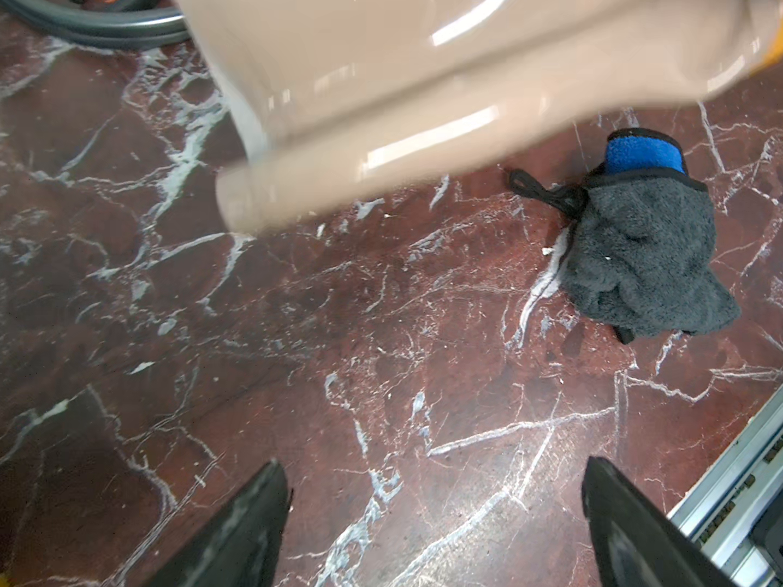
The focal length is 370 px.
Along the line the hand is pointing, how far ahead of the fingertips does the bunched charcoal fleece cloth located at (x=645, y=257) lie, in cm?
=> 15.1
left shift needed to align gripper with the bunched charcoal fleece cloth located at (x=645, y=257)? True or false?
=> False.
